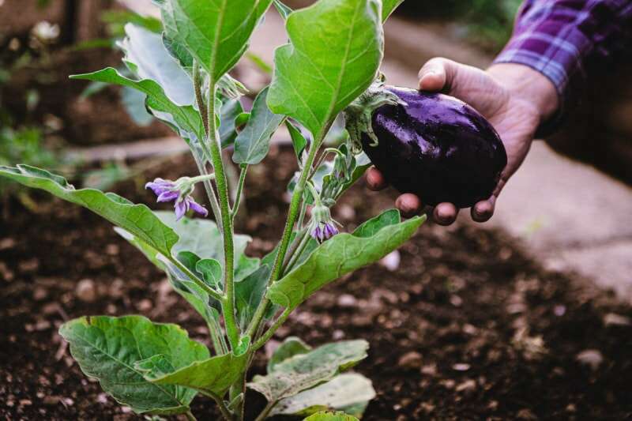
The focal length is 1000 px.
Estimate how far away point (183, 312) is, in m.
1.174
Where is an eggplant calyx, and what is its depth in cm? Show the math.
Location: (366, 114)
Edges: (351, 149), (383, 81)
Span in pixels = sqrt((383 - 351)^2 + (149 - 81)^2) = 75 px
Physical span ≈ 6.1 cm
Depth = focal length * physical span / span in pixels = 1000 * 6.1 / 75 = 81.3 cm
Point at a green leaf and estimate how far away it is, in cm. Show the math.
Location: (338, 261)
Edges: (268, 297), (425, 218)
Span in pixels = sqrt((425 - 268)^2 + (297 - 218)^2) = 176 px
Physical span ≈ 13.3 cm
Depth = focal length * physical span / span in pixels = 1000 * 13.3 / 176 = 75.6 cm
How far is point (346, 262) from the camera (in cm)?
76.2
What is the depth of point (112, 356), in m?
0.862
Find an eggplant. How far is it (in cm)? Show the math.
Location: (434, 147)
Edges: (371, 118), (499, 177)
Span in pixels = sqrt((499 - 371)^2 + (177 - 118)^2) = 141 px
Physical span ≈ 12.0 cm
Depth = focal length * physical span / span in pixels = 1000 * 12.0 / 141 = 85.1 cm
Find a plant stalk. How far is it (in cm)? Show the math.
Location: (225, 218)
Edges: (211, 80), (235, 348)
Span in pixels = sqrt((235 - 211)^2 + (348 - 80)^2) = 269 px
Physical span ≈ 21.9 cm
Depth = focal length * physical span / span in pixels = 1000 * 21.9 / 269 = 81.4 cm
